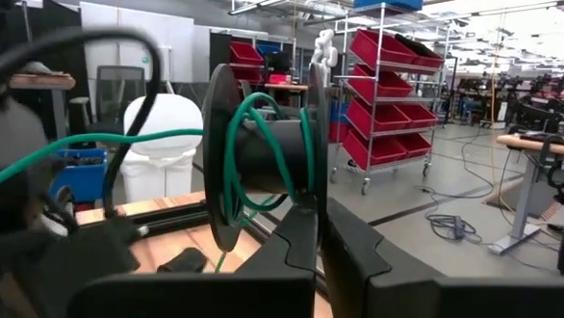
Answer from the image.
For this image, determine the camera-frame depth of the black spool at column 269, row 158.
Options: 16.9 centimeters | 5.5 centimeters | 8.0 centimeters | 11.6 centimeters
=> 11.6 centimeters
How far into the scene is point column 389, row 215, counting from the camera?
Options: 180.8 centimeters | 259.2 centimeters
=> 259.2 centimeters
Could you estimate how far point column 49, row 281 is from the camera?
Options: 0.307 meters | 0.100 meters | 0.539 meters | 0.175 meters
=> 0.175 meters
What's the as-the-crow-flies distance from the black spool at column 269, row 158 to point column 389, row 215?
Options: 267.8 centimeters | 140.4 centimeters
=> 267.8 centimeters
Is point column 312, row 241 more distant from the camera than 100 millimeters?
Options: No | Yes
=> No
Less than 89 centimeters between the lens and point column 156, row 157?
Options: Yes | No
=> No
